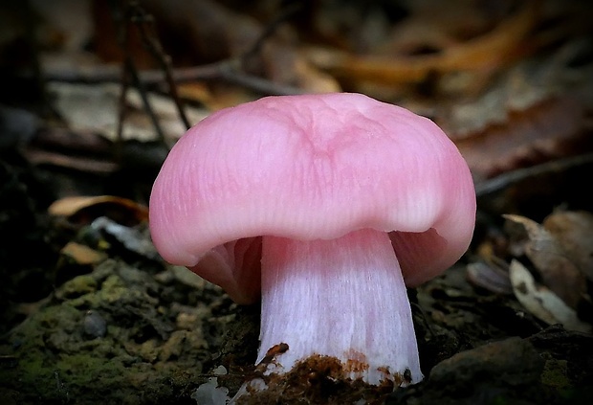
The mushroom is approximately 5.4 cm in width.
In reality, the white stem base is 3.2 cm wide.
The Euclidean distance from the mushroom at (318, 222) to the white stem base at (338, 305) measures 2.3 cm.
